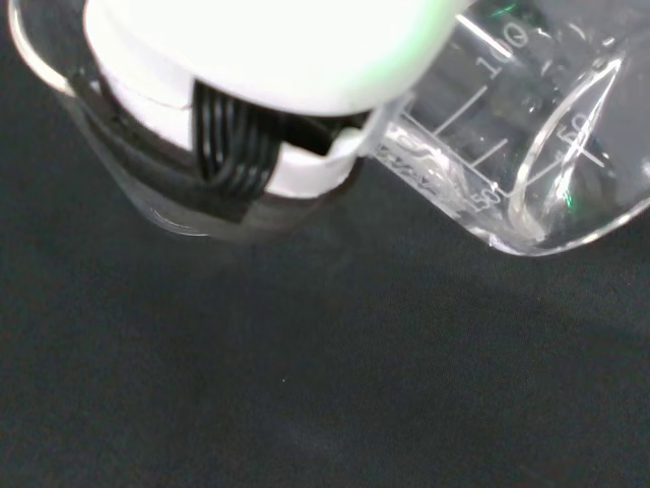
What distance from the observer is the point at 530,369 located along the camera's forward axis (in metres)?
0.233

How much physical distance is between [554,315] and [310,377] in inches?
3.81

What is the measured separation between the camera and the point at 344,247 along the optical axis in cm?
24.8

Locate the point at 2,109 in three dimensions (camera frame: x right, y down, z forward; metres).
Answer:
(-0.137, -0.057, 0.264)

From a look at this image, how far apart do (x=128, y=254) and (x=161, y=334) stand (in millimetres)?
35

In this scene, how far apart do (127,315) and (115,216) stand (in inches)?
1.64

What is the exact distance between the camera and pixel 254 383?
0.748 ft

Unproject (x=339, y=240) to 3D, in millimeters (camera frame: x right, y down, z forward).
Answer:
(5, -2, 248)

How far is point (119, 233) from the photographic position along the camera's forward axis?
0.809 ft

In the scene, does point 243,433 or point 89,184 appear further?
point 89,184

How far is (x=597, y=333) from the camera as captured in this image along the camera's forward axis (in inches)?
9.39

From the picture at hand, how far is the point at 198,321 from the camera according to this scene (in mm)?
235

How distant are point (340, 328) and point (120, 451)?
8.9cm

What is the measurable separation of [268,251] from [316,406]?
2.46 inches

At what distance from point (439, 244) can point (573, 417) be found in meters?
0.080

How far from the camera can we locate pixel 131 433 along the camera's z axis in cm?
22.1

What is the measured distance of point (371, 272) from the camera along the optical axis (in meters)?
0.244

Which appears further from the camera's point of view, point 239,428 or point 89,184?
point 89,184

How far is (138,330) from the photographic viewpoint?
233 millimetres

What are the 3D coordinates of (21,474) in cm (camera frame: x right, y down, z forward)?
(-10.5, 7.9, 21.5)
